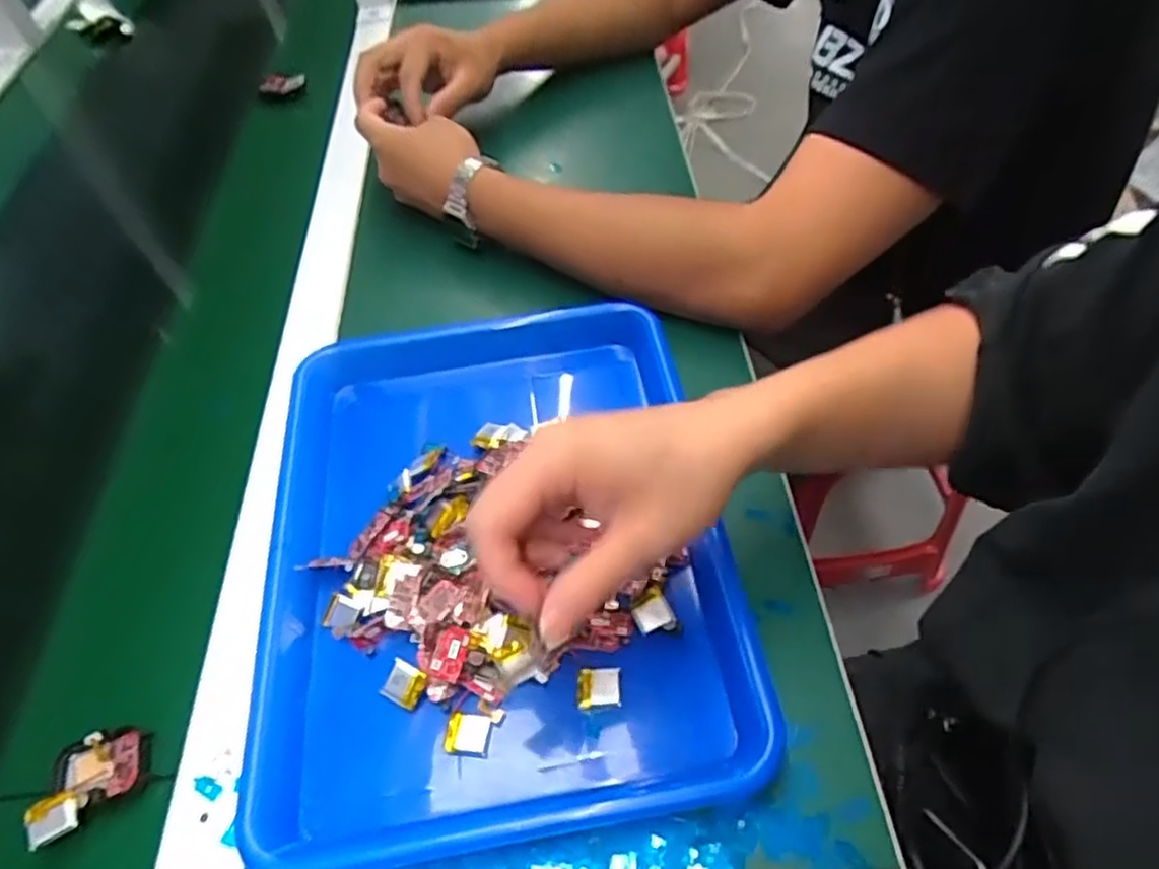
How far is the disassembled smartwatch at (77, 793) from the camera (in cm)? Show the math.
Opposite edges: (24, 824), (151, 735)
True span ≈ 7.6 cm
Apparent span = √((151 − 24)² + (824 − 735)²) = 155 px
Focal length ≈ 720 px
Depth = focal length × true span / apparent span = 720 × 7.6 / 155 = 35.3 cm
